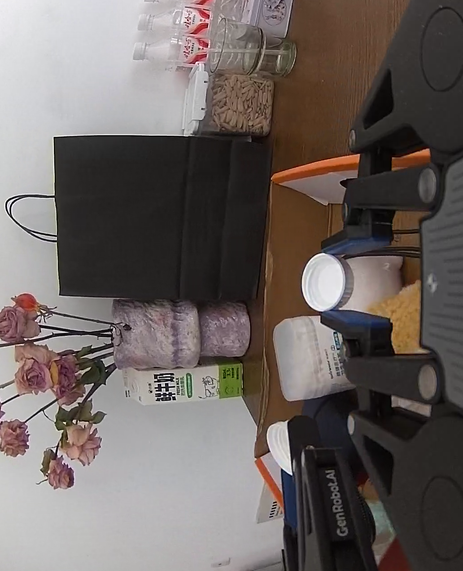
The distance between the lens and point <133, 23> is 443 millimeters.
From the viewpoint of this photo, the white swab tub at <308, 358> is 247 millimeters away.
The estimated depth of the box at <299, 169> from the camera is 257 millimeters.
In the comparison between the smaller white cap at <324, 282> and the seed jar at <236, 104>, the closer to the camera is the smaller white cap.
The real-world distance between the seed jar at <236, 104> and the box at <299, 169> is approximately 271 millimeters.
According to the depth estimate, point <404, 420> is 71 millimeters from the camera.
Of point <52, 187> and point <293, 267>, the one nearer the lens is point <293, 267>.
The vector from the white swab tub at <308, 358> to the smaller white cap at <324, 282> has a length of 122 millimeters.
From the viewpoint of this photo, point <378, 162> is 83 millimeters away.
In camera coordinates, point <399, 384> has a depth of 63 millimeters.
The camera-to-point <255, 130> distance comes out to 480 millimeters.
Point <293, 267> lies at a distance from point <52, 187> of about 453 millimeters.
